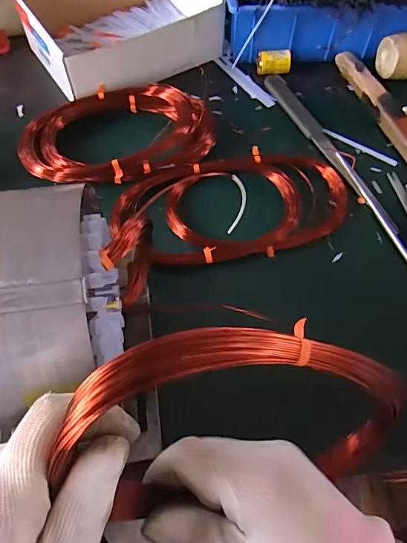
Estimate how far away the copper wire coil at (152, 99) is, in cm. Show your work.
Opposite edges: (20, 162), (210, 114)
True size: about 23.7 cm
Size in the image = sqrt((210 - 20)^2 + (162 - 114)^2) = 196 px
Focal length: about 410 px
Depth = focal length * true size / size in the image = 410 * 23.7 / 196 = 49.6 cm
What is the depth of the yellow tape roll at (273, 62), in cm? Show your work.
Opposite edges: (256, 62), (291, 62)
True size: about 5.0 cm
Size in the image = 291 - 256 = 35 px
Depth = focal length * true size / size in the image = 410 * 5.0 / 35 = 58.6 cm
